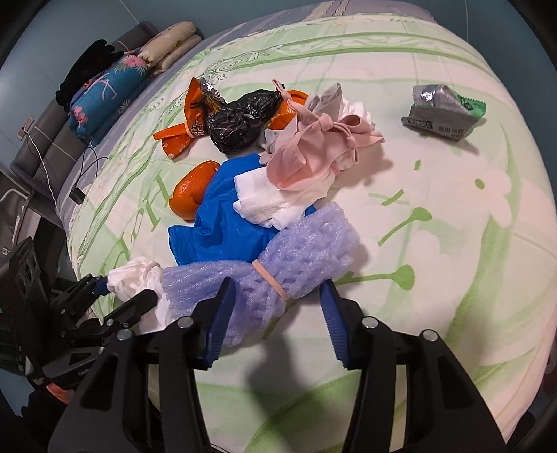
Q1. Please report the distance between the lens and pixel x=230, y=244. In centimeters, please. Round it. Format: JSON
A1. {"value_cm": 15}

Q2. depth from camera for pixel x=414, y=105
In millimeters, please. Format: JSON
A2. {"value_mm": 129}

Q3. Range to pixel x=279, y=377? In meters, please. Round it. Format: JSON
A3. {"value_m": 0.11}

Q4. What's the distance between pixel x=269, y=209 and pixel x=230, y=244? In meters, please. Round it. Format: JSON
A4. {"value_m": 0.04}

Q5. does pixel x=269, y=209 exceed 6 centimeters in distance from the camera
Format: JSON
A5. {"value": true}

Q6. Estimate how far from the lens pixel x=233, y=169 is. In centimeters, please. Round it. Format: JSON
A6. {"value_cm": 18}

